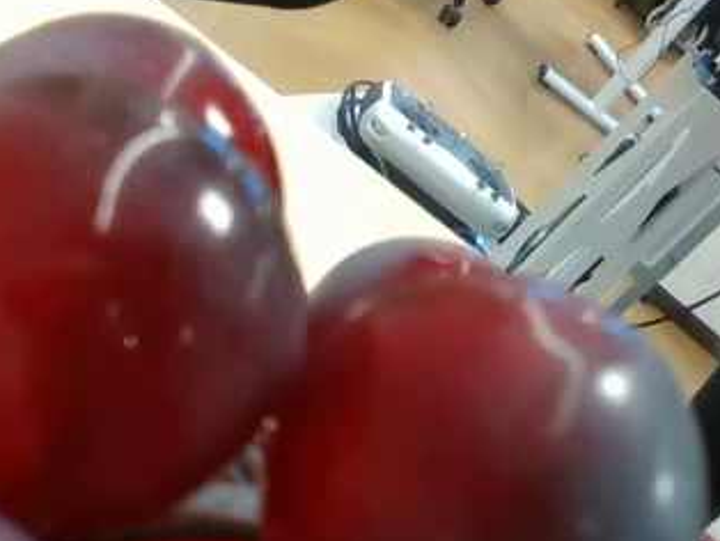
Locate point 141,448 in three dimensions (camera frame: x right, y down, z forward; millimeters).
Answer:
(-12, 10, 77)

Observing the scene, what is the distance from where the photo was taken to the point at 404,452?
72 millimetres

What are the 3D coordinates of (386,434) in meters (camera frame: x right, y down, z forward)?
(0.001, 0.009, 0.073)

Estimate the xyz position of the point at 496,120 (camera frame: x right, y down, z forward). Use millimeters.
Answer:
(297, -327, 3064)

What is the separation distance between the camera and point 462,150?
1.308 metres

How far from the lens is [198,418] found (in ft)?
0.253

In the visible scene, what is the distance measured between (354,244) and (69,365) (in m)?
0.560

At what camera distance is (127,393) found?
0.075 meters

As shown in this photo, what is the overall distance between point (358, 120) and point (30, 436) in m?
1.191

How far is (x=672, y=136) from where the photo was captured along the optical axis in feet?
3.313

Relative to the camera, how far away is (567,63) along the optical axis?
149.98 inches

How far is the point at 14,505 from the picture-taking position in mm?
77

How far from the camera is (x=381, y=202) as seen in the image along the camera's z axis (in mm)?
687

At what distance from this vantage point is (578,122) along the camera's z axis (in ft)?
11.421

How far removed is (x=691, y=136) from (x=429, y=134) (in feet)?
1.091
